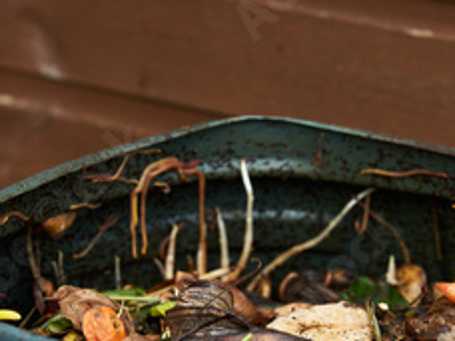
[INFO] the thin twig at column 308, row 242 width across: 0.6 centimetres
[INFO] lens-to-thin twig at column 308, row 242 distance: 113.8 centimetres
